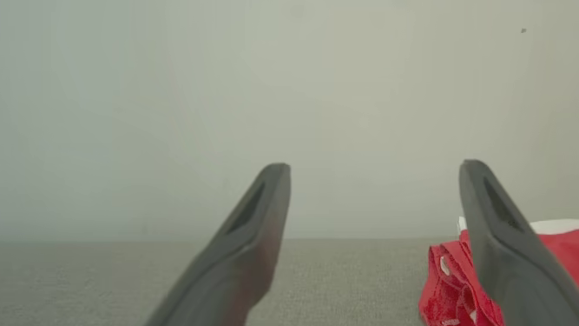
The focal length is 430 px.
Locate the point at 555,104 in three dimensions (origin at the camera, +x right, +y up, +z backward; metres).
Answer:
(0.346, 0.078, -0.499)

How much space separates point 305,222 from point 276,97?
0.596ft

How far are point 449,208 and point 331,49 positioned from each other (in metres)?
0.272

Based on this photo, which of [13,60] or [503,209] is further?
[13,60]

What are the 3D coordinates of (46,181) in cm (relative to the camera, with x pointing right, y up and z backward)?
(-32.7, -2.5, -67.0)

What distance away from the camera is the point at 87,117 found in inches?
24.78

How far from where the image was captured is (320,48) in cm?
54.1

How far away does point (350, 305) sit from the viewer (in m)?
0.322

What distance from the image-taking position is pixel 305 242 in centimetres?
41.9

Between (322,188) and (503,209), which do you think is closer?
(503,209)

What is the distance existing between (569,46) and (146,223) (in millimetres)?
623

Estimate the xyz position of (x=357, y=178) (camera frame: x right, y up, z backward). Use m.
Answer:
(0.093, -0.021, -0.586)

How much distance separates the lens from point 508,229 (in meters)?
0.081

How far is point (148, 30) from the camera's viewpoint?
57.6 centimetres

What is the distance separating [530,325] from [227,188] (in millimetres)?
575

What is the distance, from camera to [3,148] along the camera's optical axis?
2.183 feet

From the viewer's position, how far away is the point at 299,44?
0.545 metres

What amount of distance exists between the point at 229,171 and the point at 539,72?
1.422 feet

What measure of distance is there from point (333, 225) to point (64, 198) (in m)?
0.376

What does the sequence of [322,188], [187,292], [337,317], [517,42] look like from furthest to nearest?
[322,188] > [517,42] > [337,317] > [187,292]

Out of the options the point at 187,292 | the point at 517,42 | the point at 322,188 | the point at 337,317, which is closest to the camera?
the point at 187,292

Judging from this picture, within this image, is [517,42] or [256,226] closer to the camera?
[256,226]

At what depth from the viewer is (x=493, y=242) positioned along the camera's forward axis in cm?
7.9
